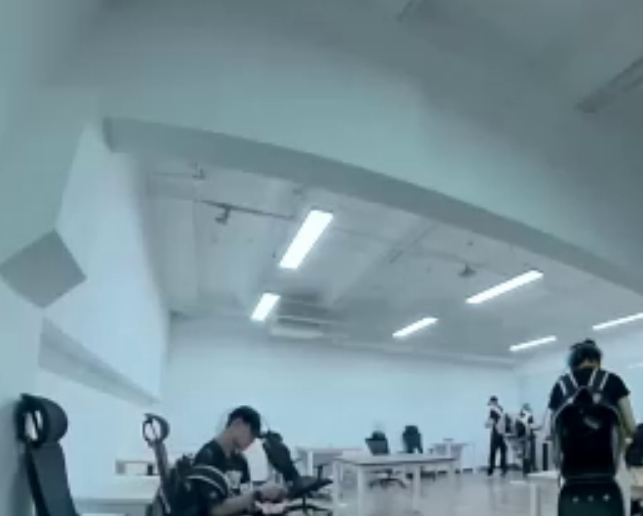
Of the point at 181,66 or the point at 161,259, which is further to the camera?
the point at 161,259

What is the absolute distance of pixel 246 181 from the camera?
3.277m

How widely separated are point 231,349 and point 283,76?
3.956 meters

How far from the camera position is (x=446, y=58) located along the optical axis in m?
2.096

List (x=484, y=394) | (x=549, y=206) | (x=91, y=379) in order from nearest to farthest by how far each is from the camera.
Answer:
(x=549, y=206) < (x=91, y=379) < (x=484, y=394)

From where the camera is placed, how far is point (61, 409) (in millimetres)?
1152

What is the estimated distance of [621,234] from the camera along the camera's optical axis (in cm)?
219.0

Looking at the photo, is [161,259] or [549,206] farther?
[161,259]

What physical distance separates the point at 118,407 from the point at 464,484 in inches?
176.69

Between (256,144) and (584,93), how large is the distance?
2.359 m

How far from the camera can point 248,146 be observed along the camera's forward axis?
1.513 meters

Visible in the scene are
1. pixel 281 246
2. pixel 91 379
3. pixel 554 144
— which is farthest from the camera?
pixel 281 246

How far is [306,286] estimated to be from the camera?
5029mm

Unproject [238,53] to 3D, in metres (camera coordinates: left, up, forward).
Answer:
(0.356, 0.873, 1.619)

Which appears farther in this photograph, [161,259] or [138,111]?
[161,259]

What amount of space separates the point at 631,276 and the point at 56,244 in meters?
3.225

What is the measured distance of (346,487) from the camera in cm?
390.5

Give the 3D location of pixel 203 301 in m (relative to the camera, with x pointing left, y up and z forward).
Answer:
(1.608, -0.551, 5.140)

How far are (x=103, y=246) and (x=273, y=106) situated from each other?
1.336 metres

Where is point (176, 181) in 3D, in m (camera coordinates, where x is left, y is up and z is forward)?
(1.195, 0.659, 3.203)

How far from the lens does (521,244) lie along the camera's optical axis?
2033 millimetres

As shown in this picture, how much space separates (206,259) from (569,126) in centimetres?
380.6

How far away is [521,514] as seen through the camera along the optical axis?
2996mm
